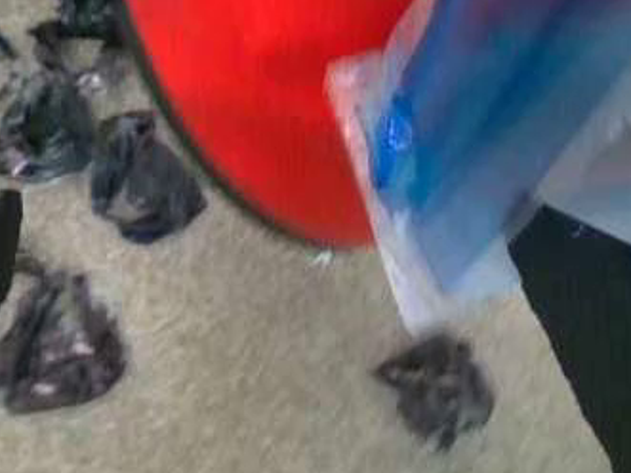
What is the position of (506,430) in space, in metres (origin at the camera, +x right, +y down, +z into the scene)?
(0.106, 0.082, 0.377)

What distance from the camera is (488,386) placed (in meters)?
0.383

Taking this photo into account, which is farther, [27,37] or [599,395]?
[27,37]

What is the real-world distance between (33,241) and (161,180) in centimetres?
8.0

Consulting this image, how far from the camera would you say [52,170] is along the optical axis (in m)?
0.353

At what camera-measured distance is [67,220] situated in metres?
0.347

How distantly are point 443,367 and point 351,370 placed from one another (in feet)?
0.183

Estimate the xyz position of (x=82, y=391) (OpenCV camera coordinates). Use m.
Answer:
(-0.123, 0.062, 0.316)

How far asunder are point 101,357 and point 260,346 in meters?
0.088

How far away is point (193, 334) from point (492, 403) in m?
0.174

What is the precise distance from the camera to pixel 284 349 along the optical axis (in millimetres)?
356

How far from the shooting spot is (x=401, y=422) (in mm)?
360

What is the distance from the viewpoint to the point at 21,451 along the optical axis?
0.973 ft

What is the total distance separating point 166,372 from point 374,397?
11.7cm

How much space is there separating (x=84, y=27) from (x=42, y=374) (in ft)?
0.608

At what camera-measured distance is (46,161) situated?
353 millimetres

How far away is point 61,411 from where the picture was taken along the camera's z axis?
309mm

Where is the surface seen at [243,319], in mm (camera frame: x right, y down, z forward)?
(-42, 36, 356)

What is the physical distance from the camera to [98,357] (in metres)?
0.325
